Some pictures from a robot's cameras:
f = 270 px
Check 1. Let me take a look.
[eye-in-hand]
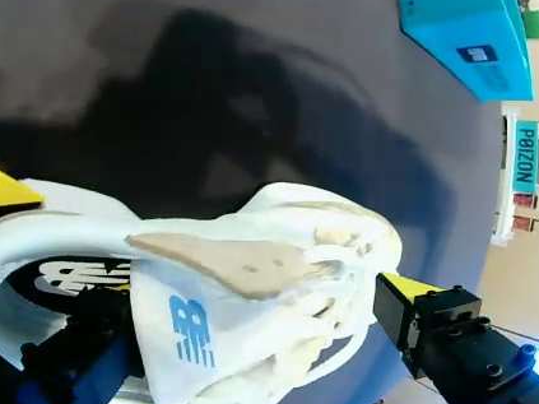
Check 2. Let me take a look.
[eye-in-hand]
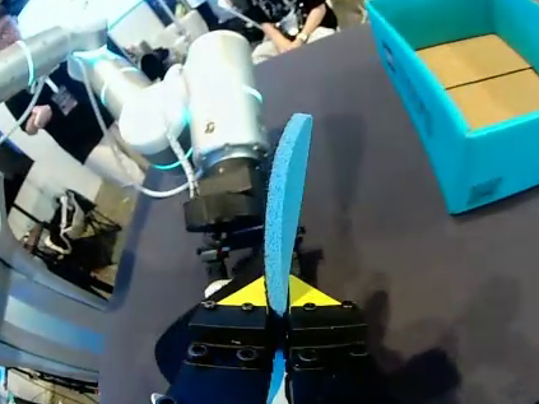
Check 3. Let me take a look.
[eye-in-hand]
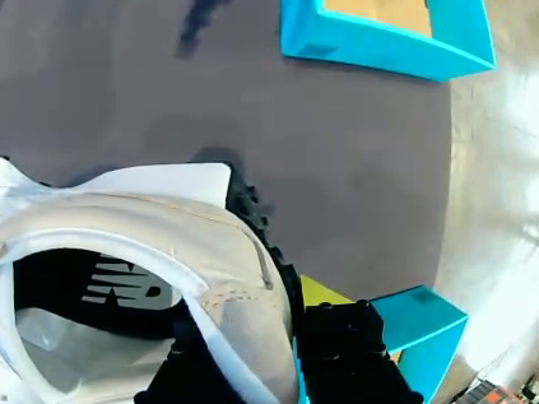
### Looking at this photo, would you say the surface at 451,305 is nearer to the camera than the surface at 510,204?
Yes

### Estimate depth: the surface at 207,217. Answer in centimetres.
9.6

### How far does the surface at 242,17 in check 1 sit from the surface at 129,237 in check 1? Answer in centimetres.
16.7

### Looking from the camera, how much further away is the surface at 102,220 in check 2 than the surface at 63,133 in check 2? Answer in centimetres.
106.8

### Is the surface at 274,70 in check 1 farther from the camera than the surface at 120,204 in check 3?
Yes

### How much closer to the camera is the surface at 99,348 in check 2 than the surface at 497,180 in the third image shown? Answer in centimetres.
88.8

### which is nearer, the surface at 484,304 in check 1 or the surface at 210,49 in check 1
surface at 210,49 in check 1

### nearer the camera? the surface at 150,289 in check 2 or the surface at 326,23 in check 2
surface at 150,289 in check 2

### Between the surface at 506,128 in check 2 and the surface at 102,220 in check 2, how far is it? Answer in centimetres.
255.2

